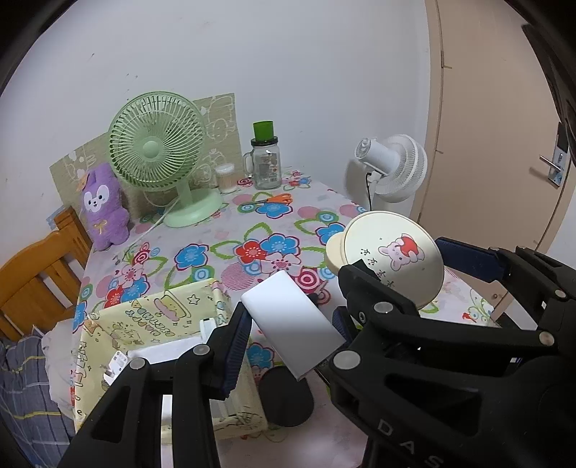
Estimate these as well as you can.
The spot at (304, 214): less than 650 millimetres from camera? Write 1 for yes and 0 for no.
1
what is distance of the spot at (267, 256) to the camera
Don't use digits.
three hundred ninety-six millimetres
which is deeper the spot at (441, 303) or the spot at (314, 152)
the spot at (314, 152)
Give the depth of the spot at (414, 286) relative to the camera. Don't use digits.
one hundred fifteen millimetres
